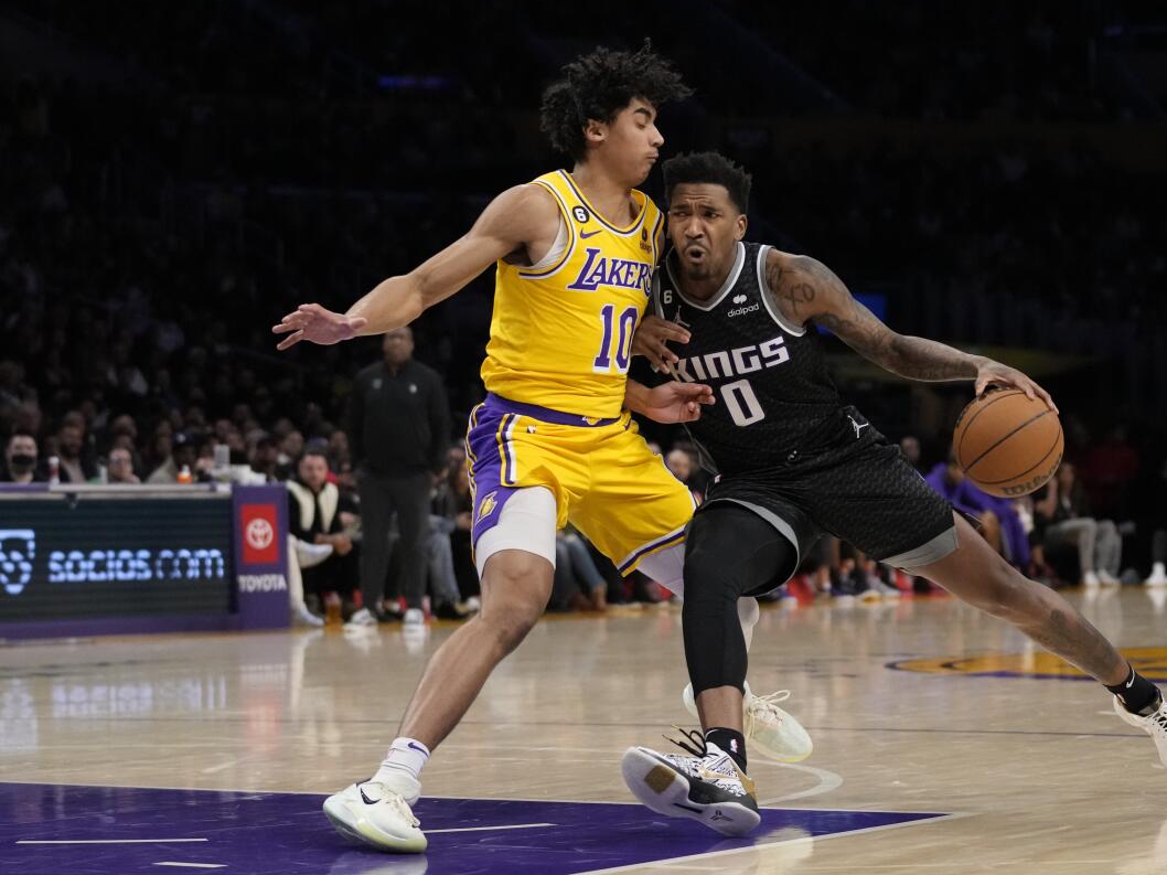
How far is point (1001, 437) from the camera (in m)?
5.066
